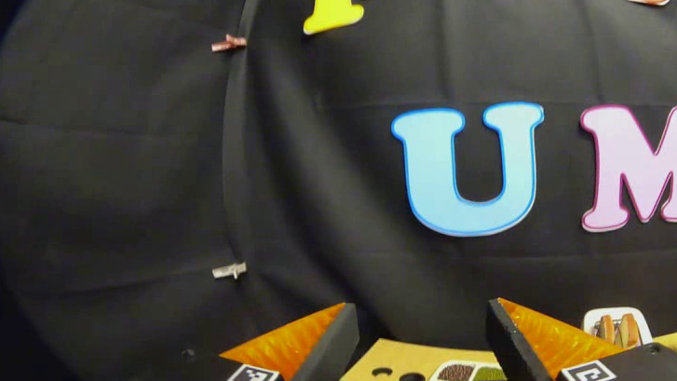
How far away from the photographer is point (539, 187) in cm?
50.3

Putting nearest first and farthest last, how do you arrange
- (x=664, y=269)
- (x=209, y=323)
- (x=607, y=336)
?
(x=607, y=336) → (x=664, y=269) → (x=209, y=323)

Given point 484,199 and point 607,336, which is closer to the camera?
point 607,336

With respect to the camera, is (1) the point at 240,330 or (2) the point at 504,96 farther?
(1) the point at 240,330

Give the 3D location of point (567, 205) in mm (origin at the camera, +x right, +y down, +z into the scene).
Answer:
(460, 46, 476)

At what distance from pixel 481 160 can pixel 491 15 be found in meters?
0.392

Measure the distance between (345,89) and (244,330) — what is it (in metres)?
0.847

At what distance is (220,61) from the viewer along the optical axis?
31.90 inches

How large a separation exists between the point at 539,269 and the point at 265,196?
72.7 centimetres

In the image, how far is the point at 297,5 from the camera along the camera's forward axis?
757 millimetres

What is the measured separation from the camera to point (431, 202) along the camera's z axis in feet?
2.031

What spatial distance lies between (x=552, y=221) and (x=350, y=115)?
0.535m

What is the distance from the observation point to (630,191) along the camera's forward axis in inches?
15.47

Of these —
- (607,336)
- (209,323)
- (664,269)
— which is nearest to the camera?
(607,336)

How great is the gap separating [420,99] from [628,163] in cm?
49.4

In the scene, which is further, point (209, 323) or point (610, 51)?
point (209, 323)

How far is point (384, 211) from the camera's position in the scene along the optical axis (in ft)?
2.225

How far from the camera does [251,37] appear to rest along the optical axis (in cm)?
83.9

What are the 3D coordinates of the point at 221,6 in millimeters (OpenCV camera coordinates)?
(-454, -662, 769)

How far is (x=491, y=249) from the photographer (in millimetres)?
566

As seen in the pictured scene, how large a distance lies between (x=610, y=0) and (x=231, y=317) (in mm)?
1423

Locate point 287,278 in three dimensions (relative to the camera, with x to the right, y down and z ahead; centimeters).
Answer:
(-16.2, 28.8, 83.7)

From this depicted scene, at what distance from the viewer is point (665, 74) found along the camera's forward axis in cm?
29.9
